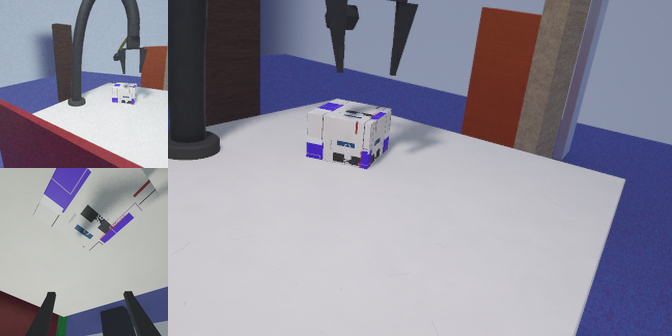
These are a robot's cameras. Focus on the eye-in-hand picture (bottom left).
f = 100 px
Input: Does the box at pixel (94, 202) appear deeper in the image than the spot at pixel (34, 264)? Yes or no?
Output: no
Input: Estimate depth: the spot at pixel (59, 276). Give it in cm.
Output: Roughly 34.1 centimetres.
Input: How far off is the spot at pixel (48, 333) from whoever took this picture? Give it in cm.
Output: The camera is 52.6 centimetres from the spot at pixel (48, 333).
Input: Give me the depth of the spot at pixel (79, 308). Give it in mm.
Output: It's roughly 509 millimetres from the lens.
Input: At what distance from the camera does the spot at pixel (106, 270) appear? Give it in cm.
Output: Depth: 32.5 centimetres.
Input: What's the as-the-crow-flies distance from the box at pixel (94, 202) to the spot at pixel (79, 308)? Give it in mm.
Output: 514 millimetres
